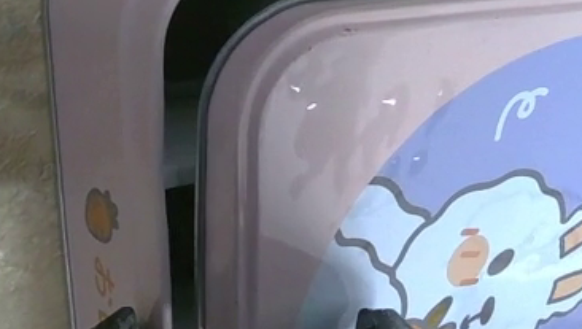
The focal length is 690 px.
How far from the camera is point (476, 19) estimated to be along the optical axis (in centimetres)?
13.4

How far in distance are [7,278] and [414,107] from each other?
4.49 inches

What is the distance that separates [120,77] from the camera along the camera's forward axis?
0.133m

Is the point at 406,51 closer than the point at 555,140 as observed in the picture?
Yes

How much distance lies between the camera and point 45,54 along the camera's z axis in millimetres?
164

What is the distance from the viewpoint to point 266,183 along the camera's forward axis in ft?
0.407

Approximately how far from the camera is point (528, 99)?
6.02 inches

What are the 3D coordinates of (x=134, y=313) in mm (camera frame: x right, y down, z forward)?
(-32, 31, 138)

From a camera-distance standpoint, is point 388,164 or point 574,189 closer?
point 388,164

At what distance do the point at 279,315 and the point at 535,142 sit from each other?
0.074 metres

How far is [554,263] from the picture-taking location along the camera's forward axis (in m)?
0.196

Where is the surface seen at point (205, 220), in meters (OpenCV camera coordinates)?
(-0.016, 0.011, 0.130)

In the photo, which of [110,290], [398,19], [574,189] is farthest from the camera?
[574,189]

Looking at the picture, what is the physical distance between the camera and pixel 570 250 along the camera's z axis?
196 mm

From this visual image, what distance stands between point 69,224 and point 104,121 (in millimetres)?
43

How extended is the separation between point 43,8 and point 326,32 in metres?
0.077

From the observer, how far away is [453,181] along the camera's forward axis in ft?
0.504

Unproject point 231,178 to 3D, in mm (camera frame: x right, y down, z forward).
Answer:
(-11, 3, 123)

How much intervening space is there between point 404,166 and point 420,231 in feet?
0.068

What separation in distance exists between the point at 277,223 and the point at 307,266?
0.049 feet

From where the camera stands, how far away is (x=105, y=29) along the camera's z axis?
0.136 metres

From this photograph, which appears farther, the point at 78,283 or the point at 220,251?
the point at 78,283

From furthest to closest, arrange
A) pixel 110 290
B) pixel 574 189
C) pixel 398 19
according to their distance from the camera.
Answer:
pixel 574 189
pixel 110 290
pixel 398 19
